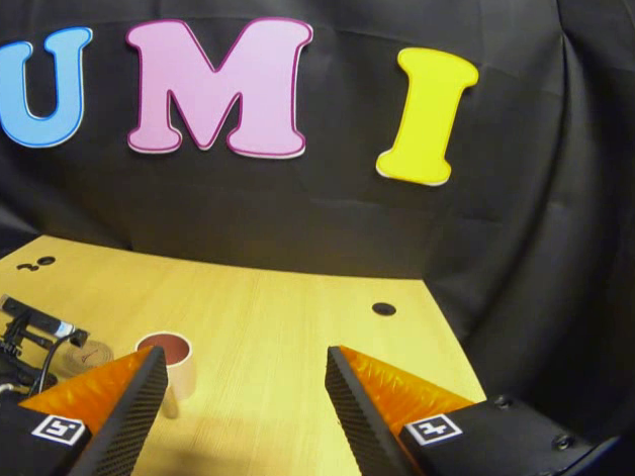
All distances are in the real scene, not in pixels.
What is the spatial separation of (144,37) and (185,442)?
750mm

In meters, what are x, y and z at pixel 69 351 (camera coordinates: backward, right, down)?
(-0.384, -0.385, 0.228)

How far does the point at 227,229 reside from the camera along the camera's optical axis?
67.8 centimetres

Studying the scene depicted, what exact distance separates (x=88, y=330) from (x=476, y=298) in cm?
91.2

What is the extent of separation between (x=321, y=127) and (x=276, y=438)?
565 millimetres

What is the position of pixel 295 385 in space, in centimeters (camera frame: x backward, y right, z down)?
(-42.7, -2.0, 24.3)

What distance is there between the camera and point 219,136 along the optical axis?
56.2 cm

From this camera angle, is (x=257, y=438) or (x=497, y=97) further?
(x=497, y=97)

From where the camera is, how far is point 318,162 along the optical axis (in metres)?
0.60

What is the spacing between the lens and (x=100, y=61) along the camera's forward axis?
439mm

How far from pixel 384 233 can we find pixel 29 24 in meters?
0.97

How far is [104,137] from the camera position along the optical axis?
53.3cm

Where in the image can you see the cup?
[177,357]

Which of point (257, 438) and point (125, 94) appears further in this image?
point (125, 94)

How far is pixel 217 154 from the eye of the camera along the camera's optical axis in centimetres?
58.0

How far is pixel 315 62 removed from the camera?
50.2 cm

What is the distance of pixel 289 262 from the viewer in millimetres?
729
